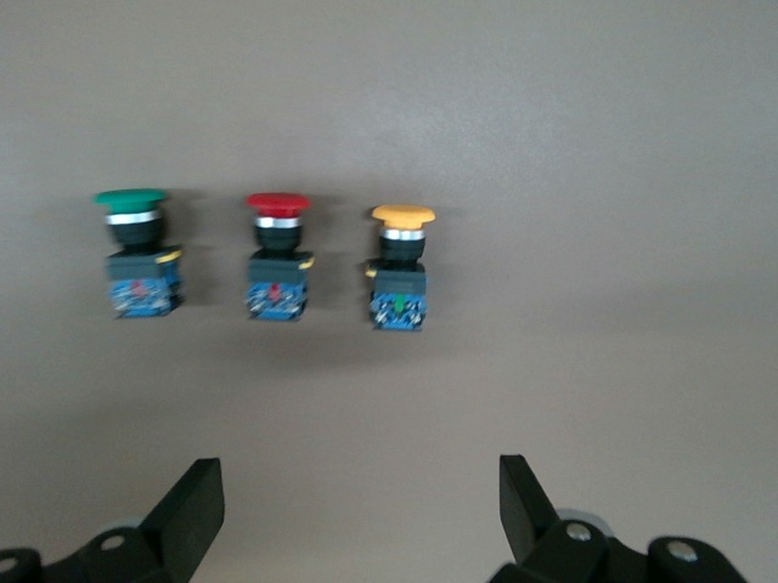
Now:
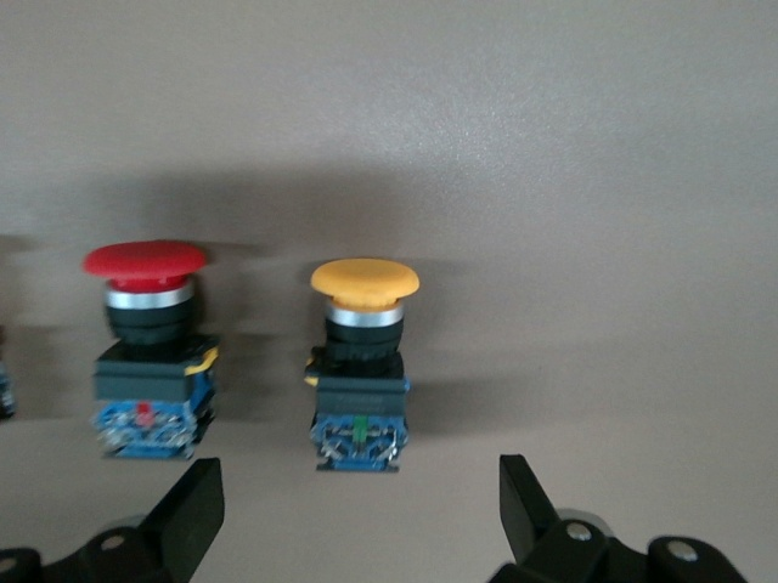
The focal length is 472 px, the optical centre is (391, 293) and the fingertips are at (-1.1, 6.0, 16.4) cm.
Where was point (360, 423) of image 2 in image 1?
[399, 299]
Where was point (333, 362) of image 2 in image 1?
[385, 261]
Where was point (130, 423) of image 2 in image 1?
[266, 297]
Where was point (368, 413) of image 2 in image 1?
[405, 293]
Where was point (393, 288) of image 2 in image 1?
[420, 216]
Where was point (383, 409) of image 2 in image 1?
[413, 290]
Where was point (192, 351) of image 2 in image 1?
[300, 257]
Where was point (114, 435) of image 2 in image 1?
[257, 304]
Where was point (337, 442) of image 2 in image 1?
[385, 312]
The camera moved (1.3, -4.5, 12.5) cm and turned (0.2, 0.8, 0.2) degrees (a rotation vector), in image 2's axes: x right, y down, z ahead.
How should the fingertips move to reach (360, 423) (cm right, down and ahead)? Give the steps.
Match in image 1: (399, 299)
Lens distortion: small
Without the rotation = (399, 299) rotated by (-0.2, -0.8, -0.2) degrees = (392, 301)
Disparity in y = 301 - 423 = -122 px
Pixels from centre = 301 - 293 = 8 px
Depth = (focal length * move down - pixels from centre * move ahead) / disparity = (472 * (-4.5) - 8 * 12.5) / (-122) = (-2124 - 100) / (-122) = -2224 / (-122) = 18.2 cm
Right of the camera = (x - centre x) * depth / focal length = (360 - 391) * 18.2 / 472 = -1.2 cm
Down from the camera = (y - centre y) * depth / focal length = (423 - 293) * 18.2 / 472 = 5.0 cm
From the fingertips = (right, down, depth) - fingertips = (-1.2, 5.0, 18.2) - (-1.1, 6.0, 16.4) = (-0.1, -1.0, 1.8) cm
Is that point where the fingertips would close? no
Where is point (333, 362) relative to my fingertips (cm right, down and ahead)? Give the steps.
Match in image 1: (385, 261)
Lens distortion: small
Without the rotation = (385, 261) rotated by (-0.2, -0.8, -0.2) degrees = (378, 263)
Disparity in y = 263 - 362 = -99 px
Pixels from centre = 263 - 293 = -30 px
Depth = (focal length * move down - pixels from centre * move ahead) / disparity = (472 * (-4.5) - (-30) * 12.5) / (-99) = (-2124 - (-375)) / (-99) = -1749 / (-99) = 17.7 cm
Right of the camera = (x - centre x) * depth / focal length = (333 - 391) * 17.7 / 472 = -2.2 cm
Down from the camera = (y - centre y) * depth / focal length = (362 - 293) * 17.7 / 472 = 2.6 cm
From the fingertips = (right, down, depth) - fingertips = (-2.2, 2.6, 17.7) - (-1.1, 6.0, 16.4) = (-1.1, -3.4, 1.3) cm
Is that point where the fingertips would close? no
